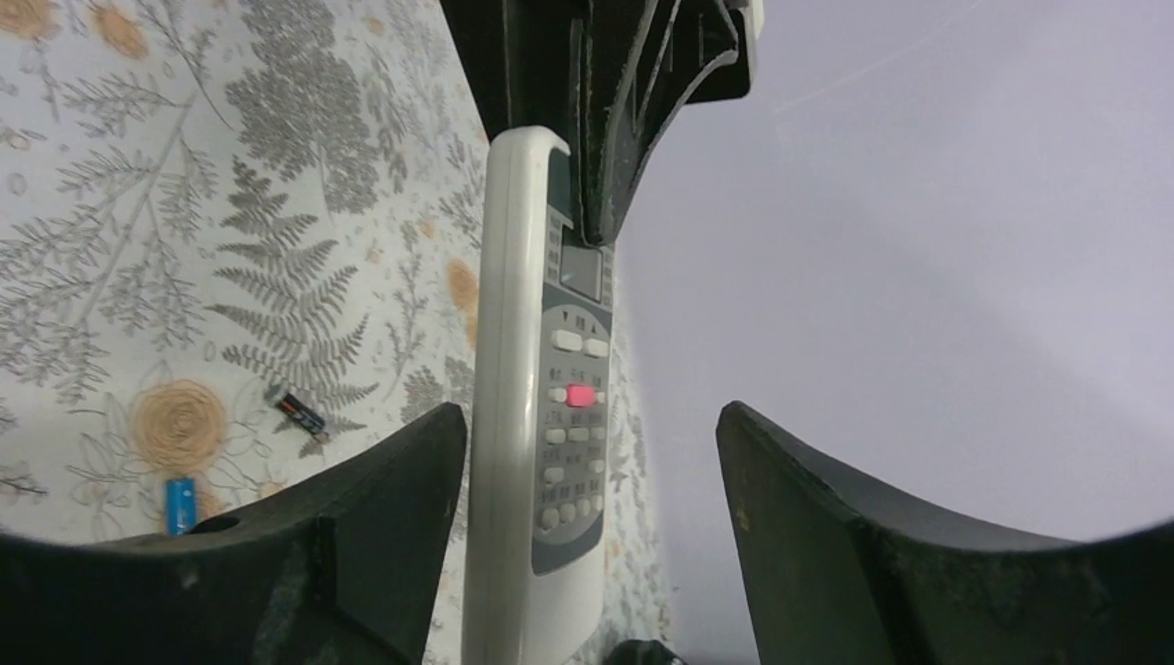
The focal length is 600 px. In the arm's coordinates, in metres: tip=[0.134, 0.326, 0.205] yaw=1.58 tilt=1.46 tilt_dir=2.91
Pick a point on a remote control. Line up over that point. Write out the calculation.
Remote control: at (544, 308)
Spot straight below the gripper: (574, 415)
Offset right in the picture ≈ -0.023 m
Offset up in the picture ≈ 0.018 m
Picture right, in the arm's axes = (cos(yaw), sin(yaw)) = (cos(1.58), sin(1.58)) = (-0.009, 1.000)
Picture up, in the arm's axes = (-sin(yaw), cos(yaw)) = (-1.000, -0.009)
Move = offset right · picture right + offset up · picture up = -0.023 · (-0.009, 1.000) + 0.018 · (-1.000, -0.009) = (-0.018, -0.023) m
Target = tip + move = (0.134, 0.326) + (-0.018, -0.023) = (0.116, 0.303) m
Length of the move = √((-0.018)² + (-0.023)²) = 0.029 m
Lined up before moving (within 0.02 m)? 0.029 ≥ 0.02, so no
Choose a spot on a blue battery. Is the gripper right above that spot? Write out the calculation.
Blue battery: at (182, 488)
Spot straight below the gripper: (574, 415)
Offset right in the picture ≈ 0.019 m, ignoring height (the point only appears left of the landing spot because of the viewpoint)
Offset up in the picture ≈ 0.001 m
Picture right, in the arm's axes = (cos(yaw), sin(yaw)) = (cos(1.58), sin(1.58)) = (-0.009, 1.000)
Picture up, in the arm's axes = (-sin(yaw), cos(yaw)) = (-1.000, -0.009)
Move = offset right · picture right + offset up · picture up = 0.019 · (-0.009, 1.000) + 0.001 · (-1.000, -0.009) = (-0.001, 0.019) m
Target = tip + move = (0.134, 0.326) + (-0.001, 0.019) = (0.133, 0.345) m
Length of the move = √((-0.001)² + 0.019²) = 0.019 m
Lined up (within 0.02 m)? 0.019 < 0.02, so yes
